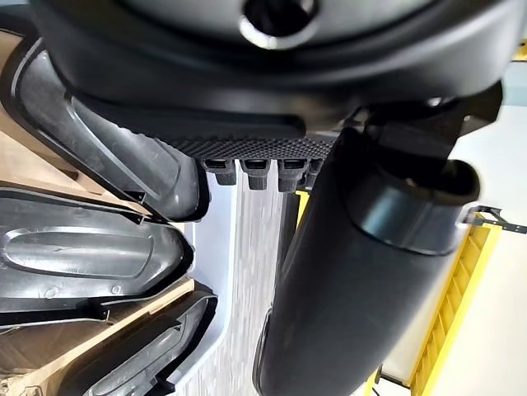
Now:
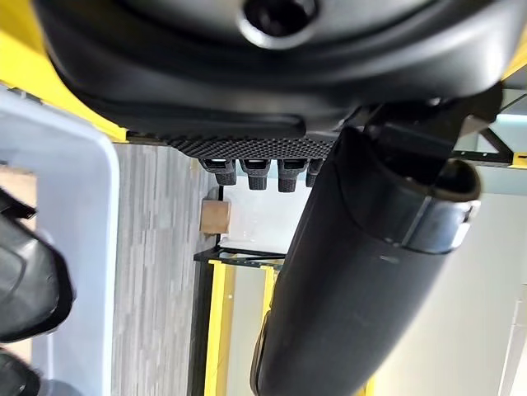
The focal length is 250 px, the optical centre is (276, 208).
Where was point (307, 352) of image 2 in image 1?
on the gripper
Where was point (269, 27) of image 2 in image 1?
on the gripper
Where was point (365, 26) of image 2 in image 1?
on the gripper
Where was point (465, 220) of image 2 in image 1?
on the gripper
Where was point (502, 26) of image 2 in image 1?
on the gripper
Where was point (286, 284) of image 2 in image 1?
on the gripper
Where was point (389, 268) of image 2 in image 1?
on the gripper
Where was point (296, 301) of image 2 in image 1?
on the gripper
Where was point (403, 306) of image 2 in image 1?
on the gripper
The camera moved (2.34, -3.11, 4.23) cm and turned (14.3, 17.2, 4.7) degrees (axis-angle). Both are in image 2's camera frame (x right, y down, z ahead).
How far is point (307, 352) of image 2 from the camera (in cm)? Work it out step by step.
Match in image 1: it moves with the camera, so can't triangulate
Estimated depth ≈ 8.0 cm
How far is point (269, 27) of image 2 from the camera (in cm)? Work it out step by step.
Match in image 1: it moves with the camera, so can't triangulate
Estimated depth ≈ 4.2 cm
